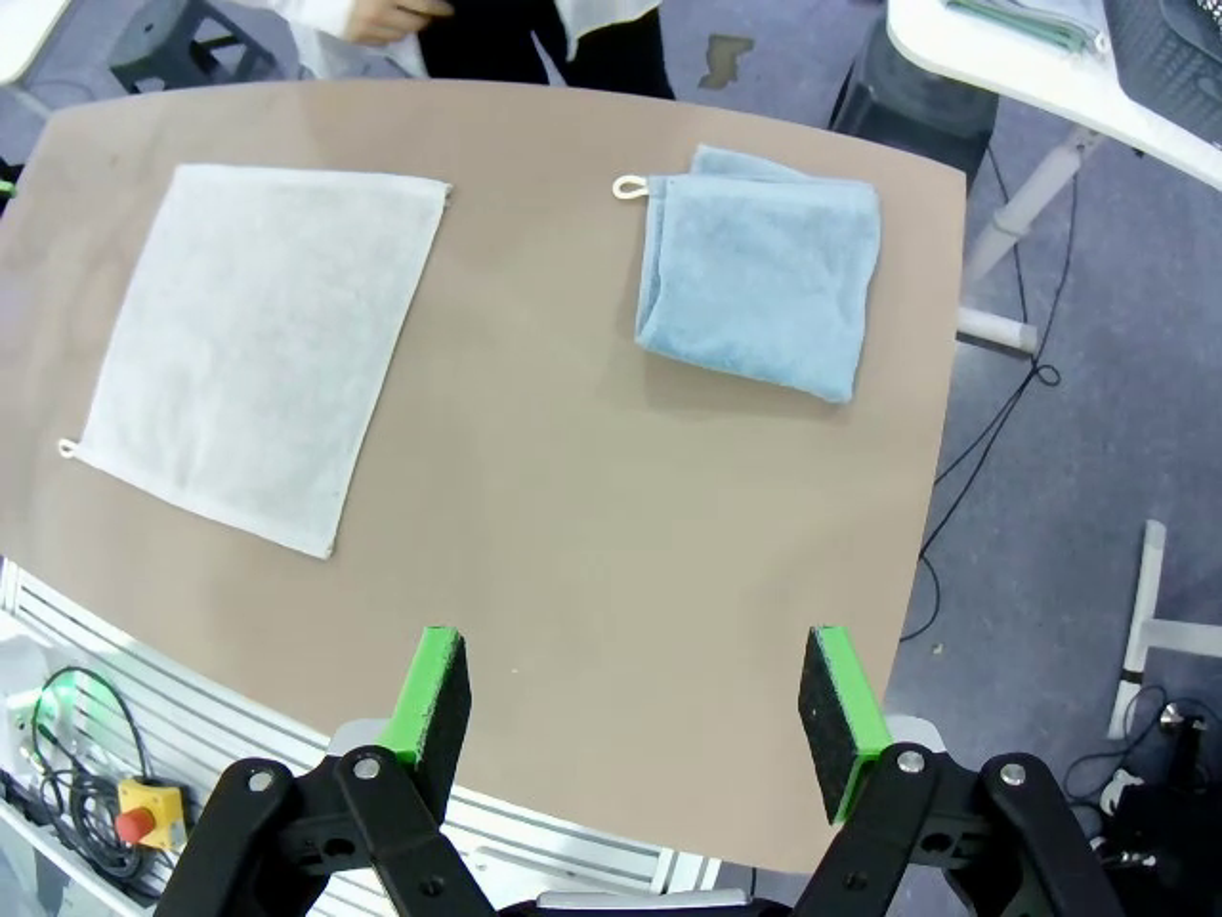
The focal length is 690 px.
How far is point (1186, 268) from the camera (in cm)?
131.6
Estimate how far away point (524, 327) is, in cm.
53.6
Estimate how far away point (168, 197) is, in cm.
60.5
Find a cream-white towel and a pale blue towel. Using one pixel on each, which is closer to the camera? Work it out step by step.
Cream-white towel: at (258, 346), depth ~ 56.3 cm
Pale blue towel: at (758, 268), depth ~ 49.9 cm
Depths: 49.9 < 56.3
Closer to the camera: pale blue towel
